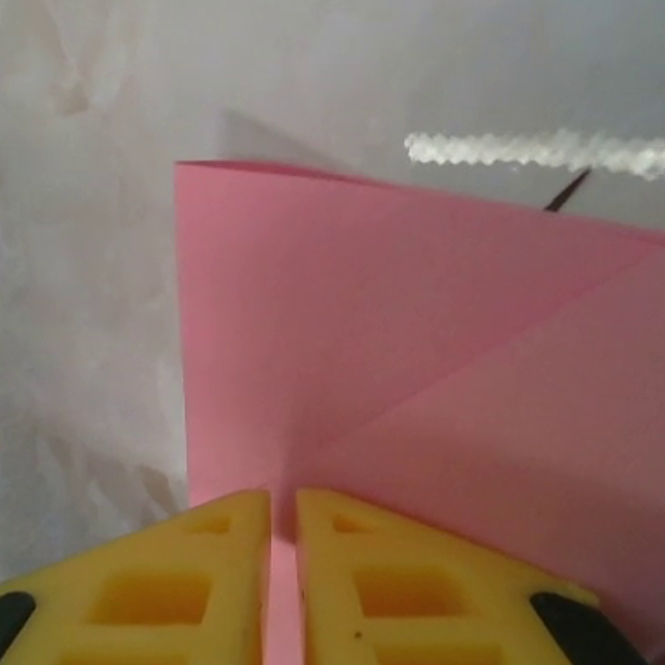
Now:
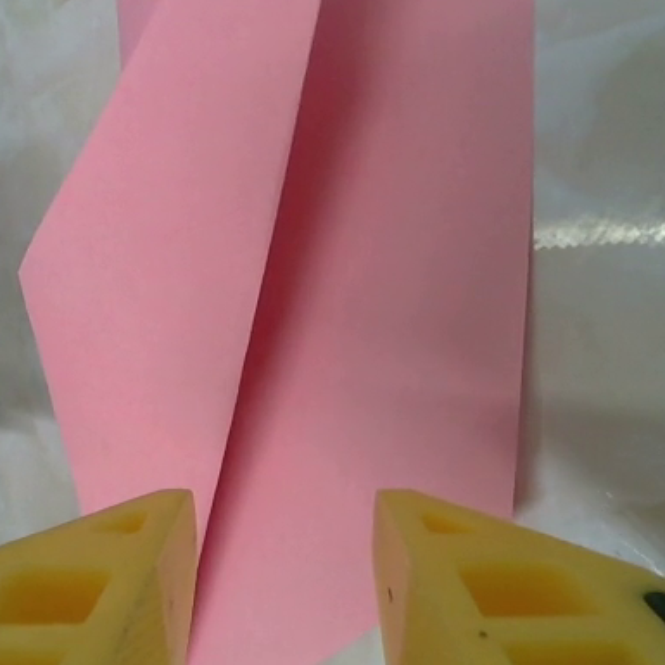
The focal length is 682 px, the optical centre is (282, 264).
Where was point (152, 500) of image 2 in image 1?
on the gripper
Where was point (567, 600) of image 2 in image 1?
on the gripper
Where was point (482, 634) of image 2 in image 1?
on the gripper
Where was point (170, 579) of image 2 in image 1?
on the gripper
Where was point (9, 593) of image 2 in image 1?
on the gripper
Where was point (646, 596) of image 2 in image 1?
on the gripper
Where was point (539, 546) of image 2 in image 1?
on the gripper
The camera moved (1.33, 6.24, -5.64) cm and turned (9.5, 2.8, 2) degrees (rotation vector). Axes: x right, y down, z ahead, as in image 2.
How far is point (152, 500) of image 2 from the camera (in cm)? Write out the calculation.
Match in image 1: it moves with the camera, so can't triangulate
Depth ≈ 8.5 cm
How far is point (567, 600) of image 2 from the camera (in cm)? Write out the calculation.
Match in image 1: it moves with the camera, so can't triangulate
Depth ≈ 6.6 cm
